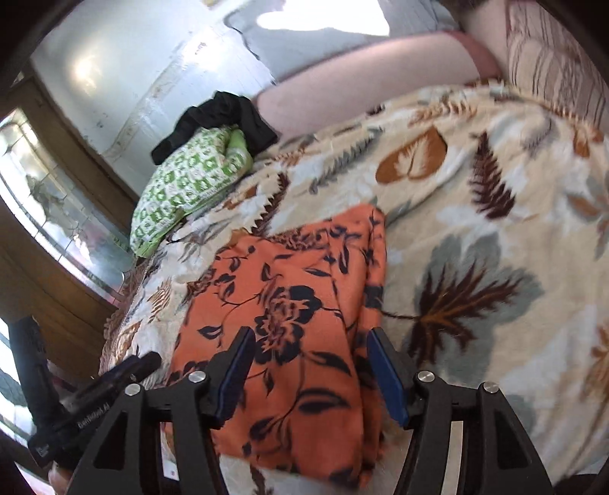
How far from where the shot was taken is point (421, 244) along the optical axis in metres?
0.227

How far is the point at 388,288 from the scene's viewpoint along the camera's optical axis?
218 mm

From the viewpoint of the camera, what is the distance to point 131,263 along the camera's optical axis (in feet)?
3.207

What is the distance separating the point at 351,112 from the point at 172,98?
816 mm

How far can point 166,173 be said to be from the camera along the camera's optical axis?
556 mm

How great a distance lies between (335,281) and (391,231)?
13.2cm

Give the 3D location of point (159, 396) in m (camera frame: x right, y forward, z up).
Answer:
(-0.055, 0.064, -0.048)

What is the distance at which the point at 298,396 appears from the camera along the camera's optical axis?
115 mm

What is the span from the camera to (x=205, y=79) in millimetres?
641

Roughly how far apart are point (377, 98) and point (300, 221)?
40.0 centimetres

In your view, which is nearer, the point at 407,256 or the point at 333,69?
the point at 407,256

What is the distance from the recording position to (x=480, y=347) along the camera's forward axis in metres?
0.138

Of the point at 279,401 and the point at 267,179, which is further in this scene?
the point at 267,179

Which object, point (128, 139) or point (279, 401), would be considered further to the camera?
point (128, 139)

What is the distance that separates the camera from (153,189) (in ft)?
1.859

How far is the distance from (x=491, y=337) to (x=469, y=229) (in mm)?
118

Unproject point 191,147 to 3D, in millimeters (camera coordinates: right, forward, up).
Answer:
(-339, 549, 349)
